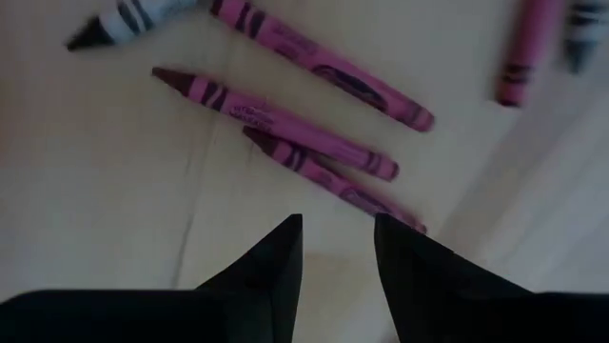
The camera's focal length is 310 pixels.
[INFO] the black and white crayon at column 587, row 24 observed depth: 102 mm
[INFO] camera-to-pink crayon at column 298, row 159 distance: 109 mm
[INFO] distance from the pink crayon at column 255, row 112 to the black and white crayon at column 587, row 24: 113 mm
